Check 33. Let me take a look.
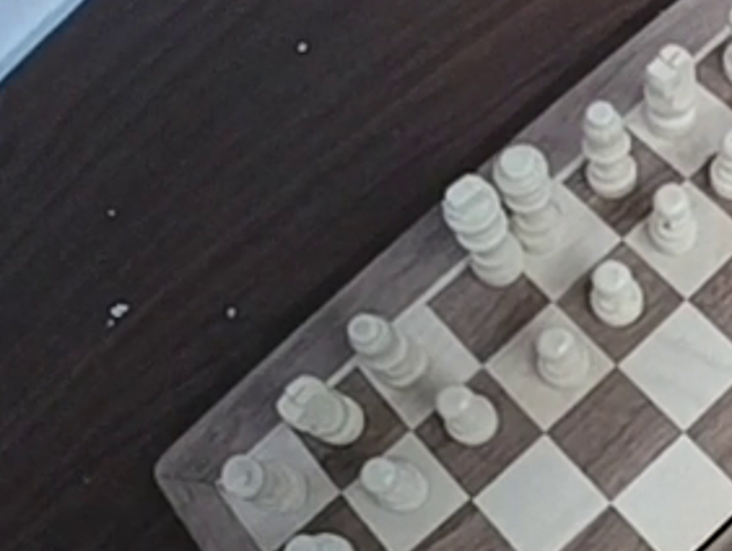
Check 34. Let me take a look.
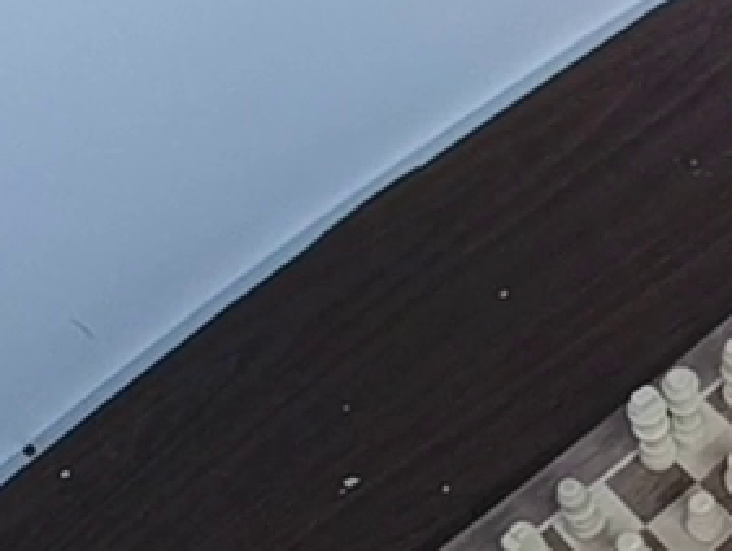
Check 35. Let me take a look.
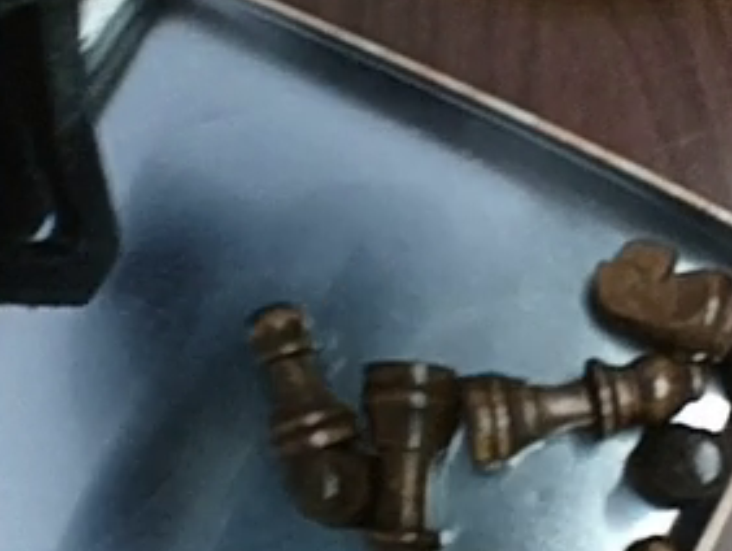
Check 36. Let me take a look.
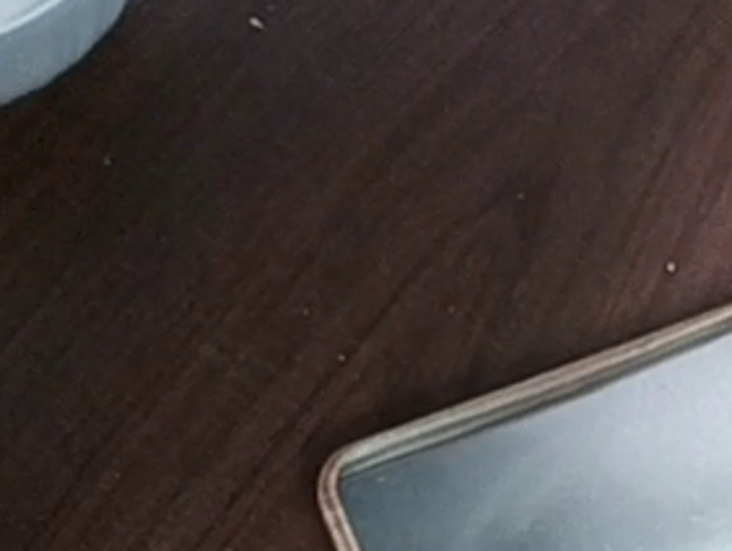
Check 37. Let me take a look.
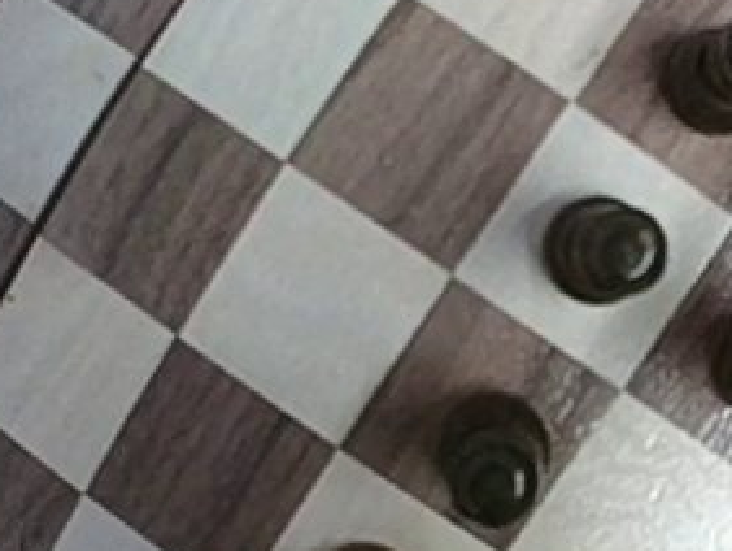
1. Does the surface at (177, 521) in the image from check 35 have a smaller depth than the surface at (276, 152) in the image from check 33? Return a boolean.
True
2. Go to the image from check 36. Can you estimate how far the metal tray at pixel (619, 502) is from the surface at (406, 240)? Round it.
10 cm
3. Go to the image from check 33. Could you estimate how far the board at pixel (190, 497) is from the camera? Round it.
29 cm
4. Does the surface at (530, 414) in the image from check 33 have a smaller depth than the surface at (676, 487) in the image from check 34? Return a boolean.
True
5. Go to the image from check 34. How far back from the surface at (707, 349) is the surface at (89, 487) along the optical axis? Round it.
14 cm
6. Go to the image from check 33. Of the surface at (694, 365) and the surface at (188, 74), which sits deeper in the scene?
The surface at (188, 74)
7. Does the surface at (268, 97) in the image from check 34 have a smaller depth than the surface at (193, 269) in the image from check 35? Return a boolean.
False
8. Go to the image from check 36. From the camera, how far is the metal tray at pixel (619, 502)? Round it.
24 cm
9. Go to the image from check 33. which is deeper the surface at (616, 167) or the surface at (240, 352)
The surface at (240, 352)
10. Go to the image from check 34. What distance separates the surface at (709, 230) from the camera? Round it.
47 cm
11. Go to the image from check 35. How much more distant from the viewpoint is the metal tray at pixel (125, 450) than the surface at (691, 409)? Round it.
2 cm
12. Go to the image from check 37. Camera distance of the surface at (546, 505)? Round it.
12 cm
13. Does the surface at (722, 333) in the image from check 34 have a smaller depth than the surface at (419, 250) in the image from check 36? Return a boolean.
False
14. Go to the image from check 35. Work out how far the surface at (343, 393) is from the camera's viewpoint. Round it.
16 cm
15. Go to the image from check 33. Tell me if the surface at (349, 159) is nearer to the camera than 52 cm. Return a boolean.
True
